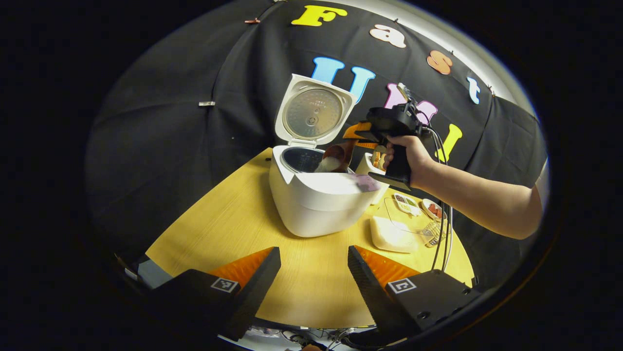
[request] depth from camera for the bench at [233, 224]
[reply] 33.9 cm
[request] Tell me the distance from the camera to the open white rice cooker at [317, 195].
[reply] 27.3 cm
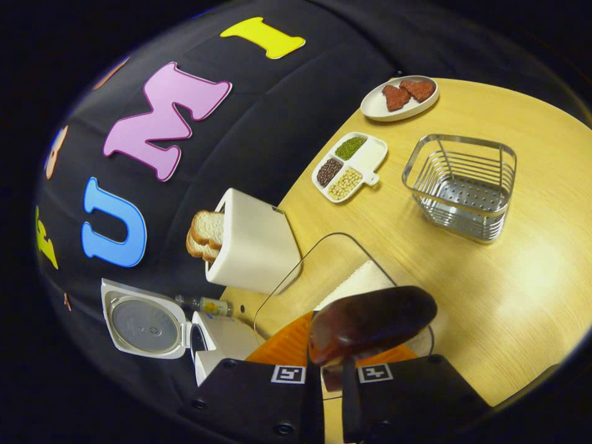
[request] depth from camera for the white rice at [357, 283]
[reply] 25.6 cm
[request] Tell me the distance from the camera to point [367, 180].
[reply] 29.9 cm
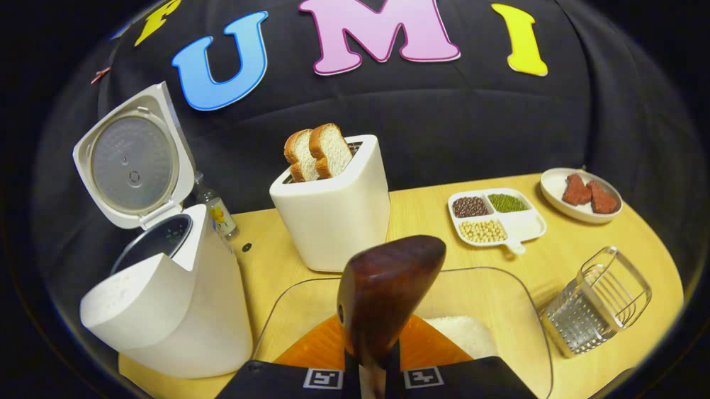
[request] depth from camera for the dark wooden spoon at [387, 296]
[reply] 5.9 cm
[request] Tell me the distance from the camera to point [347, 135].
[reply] 54.5 cm
